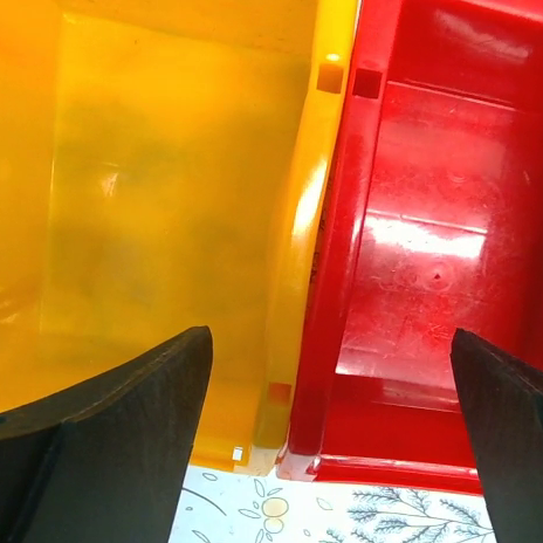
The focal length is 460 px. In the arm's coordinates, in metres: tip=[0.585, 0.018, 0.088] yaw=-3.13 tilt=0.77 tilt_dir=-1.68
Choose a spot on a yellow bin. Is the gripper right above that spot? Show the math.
Yellow bin: pixel (153, 135)
Going straight down, the gripper lands at: (331, 340)
Gap right in the picture: about -0.069 m
Gap up in the picture: about 0.075 m
Picture right, in the arm's axes = (cos(yaw), sin(yaw)) = (cos(-3.13), sin(-3.13)) = (-1.000, -0.012)
Picture up, in the arm's axes = (-sin(yaw), cos(yaw)) = (0.012, -1.000)
Move = gap right * picture right + gap up * picture up = -0.069 * (-1.000, -0.012) + 0.075 * (0.012, -1.000) = (0.070, -0.074) m
Goal = tip + move = (0.585, 0.018) + (0.070, -0.074) = (0.655, -0.056) m
Distance to move = sqrt(0.070^2 + (-0.074)^2) = 0.102 m
Lined up (within 0.02 m)? 0.102 >= 0.02, so no
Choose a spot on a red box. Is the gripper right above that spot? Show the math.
Red box: pixel (526, 193)
Going straight down, the gripper lands at: (331, 340)
Gap right in the picture: about 0.096 m
Gap up in the picture: about 0.054 m
Picture right, in the arm's axes = (cos(yaw), sin(yaw)) = (cos(-3.13), sin(-3.13)) = (-1.000, -0.012)
Picture up, in the arm's axes = (-sin(yaw), cos(yaw)) = (0.012, -1.000)
Move = gap right * picture right + gap up * picture up = 0.096 * (-1.000, -0.012) + 0.054 * (0.012, -1.000) = (-0.095, -0.055) m
Goal = tip + move = (0.585, 0.018) + (-0.095, -0.055) = (0.490, -0.037) m
Distance to move = sqrt((-0.095)^2 + (-0.055)^2) = 0.110 m
Lined up (within 0.02 m)? 0.110 >= 0.02, so no
